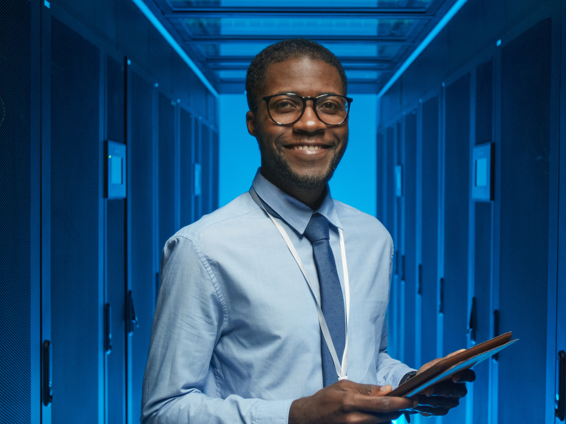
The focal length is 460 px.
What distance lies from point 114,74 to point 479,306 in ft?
7.75

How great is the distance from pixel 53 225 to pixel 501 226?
197cm

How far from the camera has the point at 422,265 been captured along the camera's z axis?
3755 millimetres

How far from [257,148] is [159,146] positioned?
11.0ft

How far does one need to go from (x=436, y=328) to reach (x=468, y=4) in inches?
85.1

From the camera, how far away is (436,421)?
3.40 metres

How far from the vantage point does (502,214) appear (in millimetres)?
2155

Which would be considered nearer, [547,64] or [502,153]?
[547,64]

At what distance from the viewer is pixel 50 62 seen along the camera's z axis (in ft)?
5.94

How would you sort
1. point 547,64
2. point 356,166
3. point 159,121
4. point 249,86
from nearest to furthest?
point 249,86 < point 547,64 < point 159,121 < point 356,166

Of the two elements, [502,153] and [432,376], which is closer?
[432,376]

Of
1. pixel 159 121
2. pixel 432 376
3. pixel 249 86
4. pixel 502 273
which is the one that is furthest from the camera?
pixel 159 121

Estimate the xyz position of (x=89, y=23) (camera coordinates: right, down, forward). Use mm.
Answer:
(-934, -912, 2248)

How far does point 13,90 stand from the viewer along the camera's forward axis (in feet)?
5.03

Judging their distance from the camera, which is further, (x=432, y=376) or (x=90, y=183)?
(x=90, y=183)

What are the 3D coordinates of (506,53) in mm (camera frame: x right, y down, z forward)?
(1032, -732, 2112)

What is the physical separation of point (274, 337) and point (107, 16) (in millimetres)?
2182

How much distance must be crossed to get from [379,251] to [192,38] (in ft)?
11.1

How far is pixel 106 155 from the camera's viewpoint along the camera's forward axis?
95.0 inches

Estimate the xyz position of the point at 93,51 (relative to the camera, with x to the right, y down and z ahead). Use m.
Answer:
(-0.93, -0.79, 2.27)

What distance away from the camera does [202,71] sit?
17.7ft

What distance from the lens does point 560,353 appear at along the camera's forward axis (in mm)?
1610

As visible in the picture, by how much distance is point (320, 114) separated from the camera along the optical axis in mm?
1056
